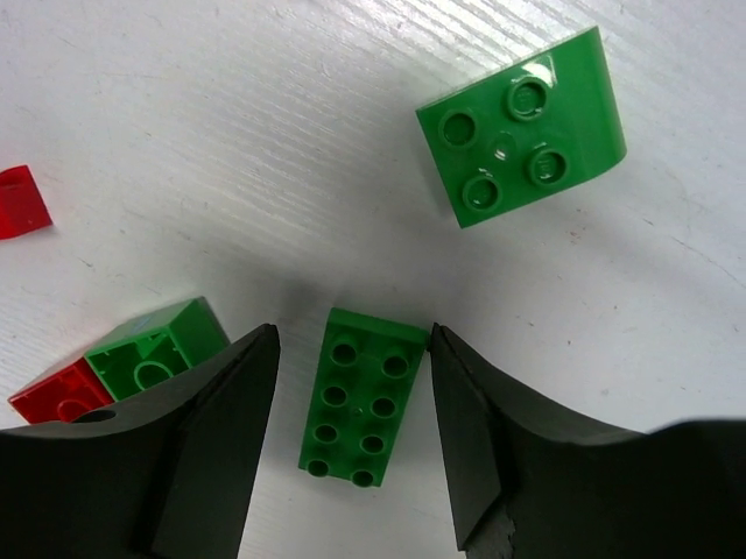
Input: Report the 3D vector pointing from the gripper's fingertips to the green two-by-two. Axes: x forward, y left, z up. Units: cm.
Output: (-4.7, -4.0, 5.2)
